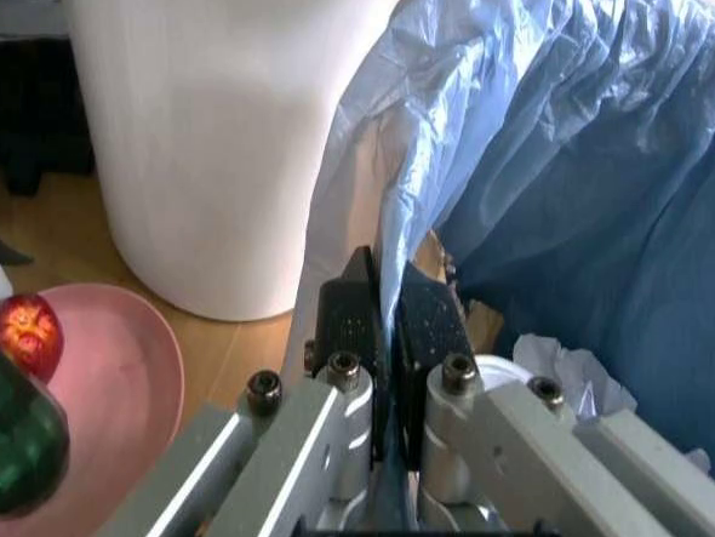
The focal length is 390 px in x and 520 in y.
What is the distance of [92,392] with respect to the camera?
376mm

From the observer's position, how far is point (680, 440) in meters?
0.218

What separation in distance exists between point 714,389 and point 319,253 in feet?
0.677

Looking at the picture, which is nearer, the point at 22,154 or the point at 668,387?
the point at 668,387

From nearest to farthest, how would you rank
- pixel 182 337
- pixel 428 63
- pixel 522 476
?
pixel 522 476 < pixel 428 63 < pixel 182 337

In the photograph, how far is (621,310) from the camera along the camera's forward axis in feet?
0.752

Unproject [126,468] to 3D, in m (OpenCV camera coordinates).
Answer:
(-0.214, 0.139, 0.356)

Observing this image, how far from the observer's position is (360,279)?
4.69 inches

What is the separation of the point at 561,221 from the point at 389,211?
0.503 feet

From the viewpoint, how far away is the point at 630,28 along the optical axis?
16.2 cm

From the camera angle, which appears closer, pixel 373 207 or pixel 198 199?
pixel 373 207

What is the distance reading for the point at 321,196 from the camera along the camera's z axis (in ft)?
0.496

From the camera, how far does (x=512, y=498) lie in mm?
74

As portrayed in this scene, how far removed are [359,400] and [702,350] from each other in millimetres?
207

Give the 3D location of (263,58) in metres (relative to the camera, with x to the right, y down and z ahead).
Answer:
(-0.070, -0.118, 0.292)

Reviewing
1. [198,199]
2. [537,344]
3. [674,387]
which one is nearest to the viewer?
[674,387]

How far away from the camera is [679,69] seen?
0.172m

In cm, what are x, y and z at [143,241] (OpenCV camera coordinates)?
(-22.7, -2.1, 41.0)

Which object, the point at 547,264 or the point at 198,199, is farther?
the point at 198,199

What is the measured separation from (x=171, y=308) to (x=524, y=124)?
411 millimetres

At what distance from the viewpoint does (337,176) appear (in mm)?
142

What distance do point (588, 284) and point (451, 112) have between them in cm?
16.3

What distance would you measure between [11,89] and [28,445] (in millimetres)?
357
